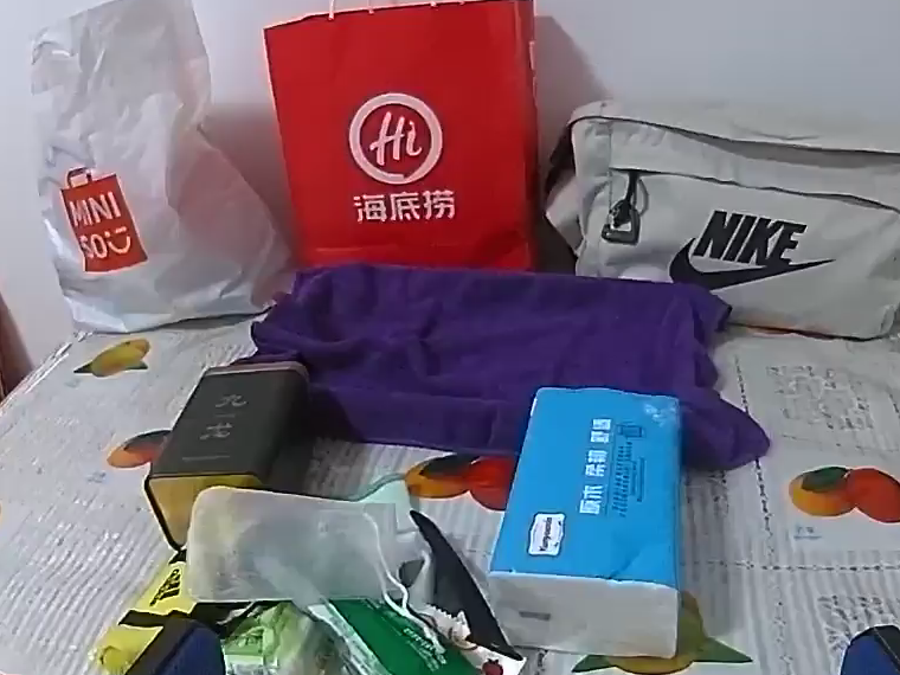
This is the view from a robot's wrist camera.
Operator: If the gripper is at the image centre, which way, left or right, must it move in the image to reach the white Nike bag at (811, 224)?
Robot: right
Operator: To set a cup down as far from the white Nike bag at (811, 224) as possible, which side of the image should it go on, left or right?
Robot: left
